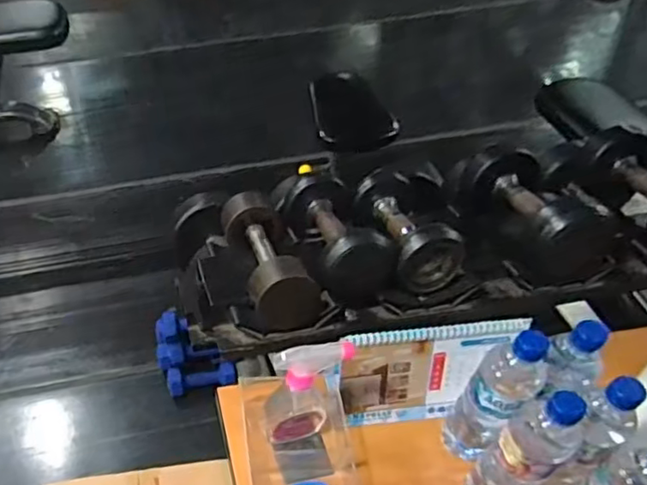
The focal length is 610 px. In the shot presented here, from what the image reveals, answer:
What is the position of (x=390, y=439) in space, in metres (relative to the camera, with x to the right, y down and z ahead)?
(0.087, 0.266, 0.823)

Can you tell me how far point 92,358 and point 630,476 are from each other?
1.642 metres

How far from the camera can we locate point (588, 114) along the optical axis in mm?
2576

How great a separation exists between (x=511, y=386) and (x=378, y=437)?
0.196 m

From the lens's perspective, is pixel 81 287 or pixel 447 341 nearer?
pixel 447 341

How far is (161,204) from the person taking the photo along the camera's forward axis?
2.534 m

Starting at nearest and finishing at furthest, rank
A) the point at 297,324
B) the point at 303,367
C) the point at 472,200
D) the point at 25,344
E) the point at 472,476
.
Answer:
the point at 303,367 < the point at 472,476 < the point at 297,324 < the point at 472,200 < the point at 25,344

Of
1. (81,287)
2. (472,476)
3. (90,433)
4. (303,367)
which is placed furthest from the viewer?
(81,287)

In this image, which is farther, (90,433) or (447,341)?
(90,433)

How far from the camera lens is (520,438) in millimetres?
715

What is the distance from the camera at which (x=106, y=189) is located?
2.602 metres

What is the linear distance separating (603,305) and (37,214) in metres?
2.143

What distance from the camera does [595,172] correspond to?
125.9 centimetres

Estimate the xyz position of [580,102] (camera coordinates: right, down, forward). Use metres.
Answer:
(0.923, -0.499, 2.605)

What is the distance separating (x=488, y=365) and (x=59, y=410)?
58.52 inches

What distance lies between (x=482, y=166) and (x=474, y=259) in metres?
0.168

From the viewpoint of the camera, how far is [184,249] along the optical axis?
1.314 meters

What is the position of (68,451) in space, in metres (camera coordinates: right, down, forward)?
(-0.776, 0.634, 1.685)

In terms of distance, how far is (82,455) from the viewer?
1668mm

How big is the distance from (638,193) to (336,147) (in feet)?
3.565

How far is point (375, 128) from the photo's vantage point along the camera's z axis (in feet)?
7.062

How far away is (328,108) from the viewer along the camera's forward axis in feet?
7.181
